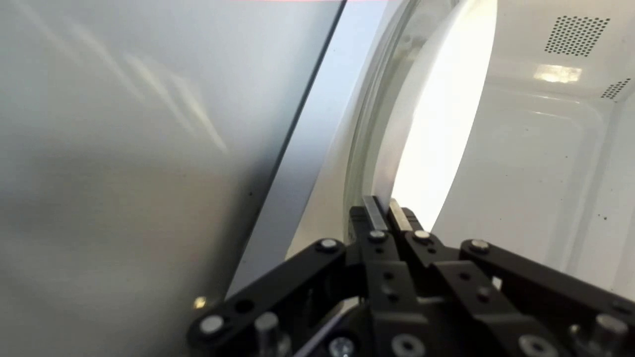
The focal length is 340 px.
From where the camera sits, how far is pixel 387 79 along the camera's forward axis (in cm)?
22.2

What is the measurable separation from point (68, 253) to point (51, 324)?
0.096ft

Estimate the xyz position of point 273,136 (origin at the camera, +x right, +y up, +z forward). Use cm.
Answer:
(-2.5, 2.7, 22.2)

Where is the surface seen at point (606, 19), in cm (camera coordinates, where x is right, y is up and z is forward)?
(25.7, 13.9, 29.7)

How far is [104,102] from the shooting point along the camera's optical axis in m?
0.12

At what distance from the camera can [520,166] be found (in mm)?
406

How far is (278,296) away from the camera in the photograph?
0.09 metres

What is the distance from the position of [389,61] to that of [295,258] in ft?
0.51

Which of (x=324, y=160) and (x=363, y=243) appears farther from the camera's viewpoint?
(x=324, y=160)

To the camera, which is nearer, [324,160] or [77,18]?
[77,18]

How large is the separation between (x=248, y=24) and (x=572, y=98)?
0.40 metres

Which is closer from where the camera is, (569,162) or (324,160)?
(324,160)

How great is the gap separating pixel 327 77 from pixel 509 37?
25.9cm

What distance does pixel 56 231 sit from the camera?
0.12 m

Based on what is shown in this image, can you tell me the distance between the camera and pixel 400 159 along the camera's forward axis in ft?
0.54

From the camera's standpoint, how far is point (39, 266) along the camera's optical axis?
0.12m

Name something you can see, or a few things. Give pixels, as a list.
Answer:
- white plate (441, 124)

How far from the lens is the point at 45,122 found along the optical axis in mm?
110
